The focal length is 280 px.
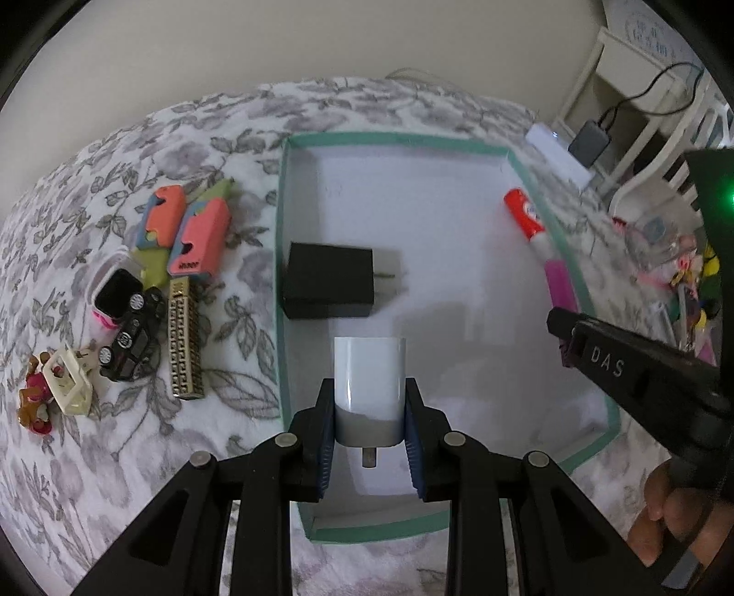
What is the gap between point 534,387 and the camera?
6.70 inches

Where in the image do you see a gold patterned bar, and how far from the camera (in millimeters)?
(183, 339), 147 millimeters

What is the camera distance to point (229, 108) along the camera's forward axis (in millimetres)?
269

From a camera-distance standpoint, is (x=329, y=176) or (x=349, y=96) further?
(x=349, y=96)

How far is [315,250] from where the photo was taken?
16.0 centimetres

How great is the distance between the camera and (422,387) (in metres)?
0.165

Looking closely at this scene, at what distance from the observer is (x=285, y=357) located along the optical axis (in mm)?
156

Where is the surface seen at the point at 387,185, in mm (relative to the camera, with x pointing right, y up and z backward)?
(19, 110, -223)

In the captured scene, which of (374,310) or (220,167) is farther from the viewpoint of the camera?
(220,167)

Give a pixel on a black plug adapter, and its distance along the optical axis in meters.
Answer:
[327, 286], 0.153 meters

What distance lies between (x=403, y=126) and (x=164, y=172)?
0.276 meters

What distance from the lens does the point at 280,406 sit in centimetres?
13.8

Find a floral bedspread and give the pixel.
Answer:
(137, 459)

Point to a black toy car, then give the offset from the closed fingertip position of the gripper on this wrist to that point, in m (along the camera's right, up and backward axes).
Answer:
(130,339), offset (-0.149, 0.018, -0.002)

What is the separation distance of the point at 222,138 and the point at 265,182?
112 mm

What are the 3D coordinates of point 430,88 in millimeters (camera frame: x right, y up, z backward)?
(103, 356, -328)

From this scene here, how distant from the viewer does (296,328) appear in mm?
171

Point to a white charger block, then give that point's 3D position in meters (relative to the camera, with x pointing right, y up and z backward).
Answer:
(369, 378), at (0.001, -0.022, -0.096)

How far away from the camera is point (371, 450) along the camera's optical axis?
10.2 centimetres

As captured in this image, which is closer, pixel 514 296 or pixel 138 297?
pixel 138 297

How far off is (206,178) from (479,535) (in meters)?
0.307

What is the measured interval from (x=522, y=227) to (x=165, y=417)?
12.51 inches
